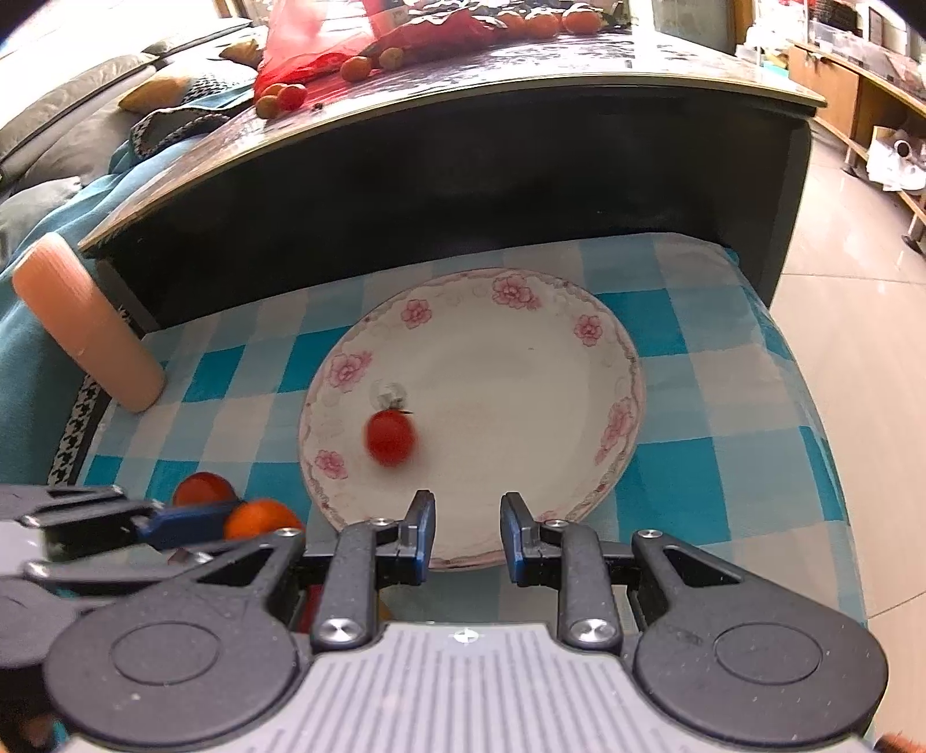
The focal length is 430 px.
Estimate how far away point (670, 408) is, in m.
0.218
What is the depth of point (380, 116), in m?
0.218
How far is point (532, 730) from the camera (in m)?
0.038
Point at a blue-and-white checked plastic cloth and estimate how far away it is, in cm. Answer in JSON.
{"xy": [731, 469], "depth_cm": 19.0}
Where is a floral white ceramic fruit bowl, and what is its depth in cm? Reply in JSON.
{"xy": [519, 377], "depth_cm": 24.7}
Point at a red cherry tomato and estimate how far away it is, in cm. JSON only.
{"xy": [390, 432], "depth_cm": 22.2}
